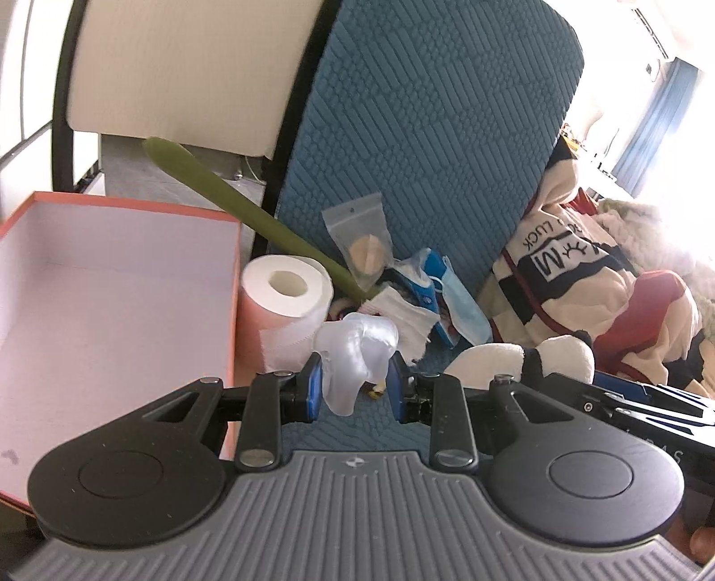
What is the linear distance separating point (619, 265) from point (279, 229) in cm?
49.4

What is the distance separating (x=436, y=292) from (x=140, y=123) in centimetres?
42.9

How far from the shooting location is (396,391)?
0.378 ft

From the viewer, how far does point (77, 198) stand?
293mm

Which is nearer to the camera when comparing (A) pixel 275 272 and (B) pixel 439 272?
(A) pixel 275 272

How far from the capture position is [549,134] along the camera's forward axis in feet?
1.30

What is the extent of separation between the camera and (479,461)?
0.06m

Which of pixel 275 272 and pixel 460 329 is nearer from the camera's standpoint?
pixel 275 272

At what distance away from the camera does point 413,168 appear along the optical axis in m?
0.40

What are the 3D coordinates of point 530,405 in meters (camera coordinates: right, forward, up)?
(0.050, 0.083, -0.035)

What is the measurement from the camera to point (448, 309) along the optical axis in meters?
0.45

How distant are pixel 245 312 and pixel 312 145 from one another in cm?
19.0

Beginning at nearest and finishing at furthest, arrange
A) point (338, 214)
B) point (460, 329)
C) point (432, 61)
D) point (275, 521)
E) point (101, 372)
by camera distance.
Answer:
1. point (275, 521)
2. point (101, 372)
3. point (432, 61)
4. point (338, 214)
5. point (460, 329)

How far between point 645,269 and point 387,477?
0.85 meters

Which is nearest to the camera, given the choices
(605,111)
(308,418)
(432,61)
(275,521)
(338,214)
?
(275,521)

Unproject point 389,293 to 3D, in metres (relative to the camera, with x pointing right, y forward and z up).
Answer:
(0.038, 0.409, -0.012)

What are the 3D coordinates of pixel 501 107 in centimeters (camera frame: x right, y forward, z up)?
(18.6, 36.6, 22.6)

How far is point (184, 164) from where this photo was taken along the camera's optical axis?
30.9 centimetres

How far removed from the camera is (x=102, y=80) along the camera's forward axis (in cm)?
25.6

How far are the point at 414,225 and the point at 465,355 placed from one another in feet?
0.92

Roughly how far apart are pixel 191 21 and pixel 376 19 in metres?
0.20

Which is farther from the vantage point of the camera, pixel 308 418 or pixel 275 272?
pixel 275 272

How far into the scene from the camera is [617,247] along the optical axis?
1.937ft
